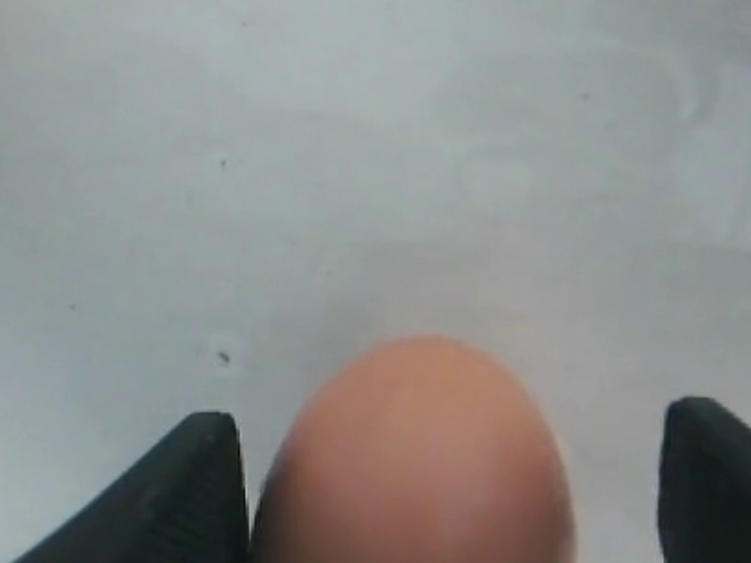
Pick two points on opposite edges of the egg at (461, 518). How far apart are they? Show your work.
True span ~ 3.9 cm
Opposite edges: (257, 518), (573, 518)
Span in the image = 573 - 257 = 316 px
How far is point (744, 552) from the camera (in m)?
0.09
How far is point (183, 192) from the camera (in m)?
0.16
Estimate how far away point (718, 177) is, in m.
0.15
